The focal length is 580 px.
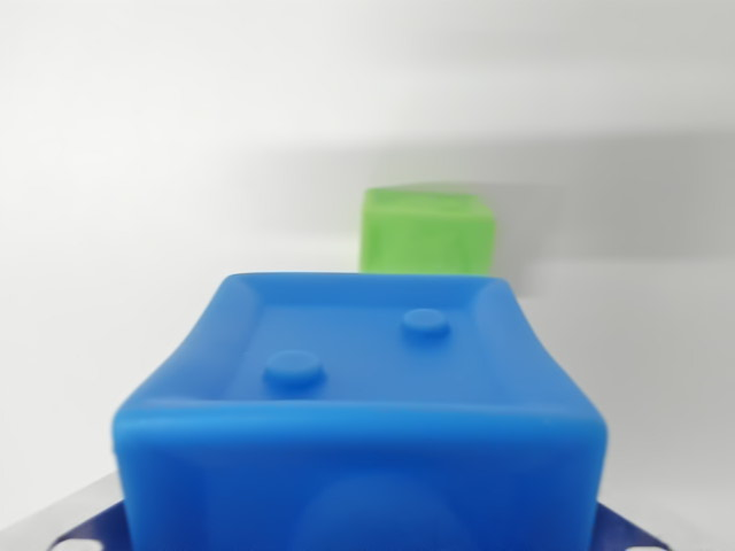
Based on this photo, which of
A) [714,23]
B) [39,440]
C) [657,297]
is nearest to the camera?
[714,23]

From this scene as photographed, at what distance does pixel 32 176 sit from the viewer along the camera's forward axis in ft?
0.90

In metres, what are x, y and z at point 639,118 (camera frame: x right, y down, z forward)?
(0.119, -0.072, 0.265)

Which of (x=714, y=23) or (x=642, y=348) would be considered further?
(x=642, y=348)

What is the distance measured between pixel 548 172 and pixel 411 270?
0.09 metres

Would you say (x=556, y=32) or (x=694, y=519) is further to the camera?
(x=694, y=519)

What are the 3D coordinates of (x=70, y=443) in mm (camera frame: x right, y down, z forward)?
(-164, 89, 314)

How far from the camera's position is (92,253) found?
284 mm

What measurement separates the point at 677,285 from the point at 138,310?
0.27 meters

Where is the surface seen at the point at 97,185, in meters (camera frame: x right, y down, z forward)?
(-0.131, -0.043, 0.275)

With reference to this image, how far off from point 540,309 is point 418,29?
14.5 centimetres

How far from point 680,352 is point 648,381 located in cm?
2.1

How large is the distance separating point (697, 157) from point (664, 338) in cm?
9.0

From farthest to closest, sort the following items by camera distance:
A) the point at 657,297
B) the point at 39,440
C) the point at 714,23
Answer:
the point at 39,440
the point at 657,297
the point at 714,23

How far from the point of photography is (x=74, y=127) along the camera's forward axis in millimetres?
268

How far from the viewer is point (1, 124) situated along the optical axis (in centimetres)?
26.7

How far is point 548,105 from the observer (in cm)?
26.4

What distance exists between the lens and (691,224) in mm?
279

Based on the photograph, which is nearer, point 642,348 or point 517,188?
point 517,188

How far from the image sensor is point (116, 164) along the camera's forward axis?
0.893 feet

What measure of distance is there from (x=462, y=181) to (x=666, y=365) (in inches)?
5.64

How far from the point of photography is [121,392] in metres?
0.30

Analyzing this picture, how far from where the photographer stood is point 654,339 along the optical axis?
11.65 inches
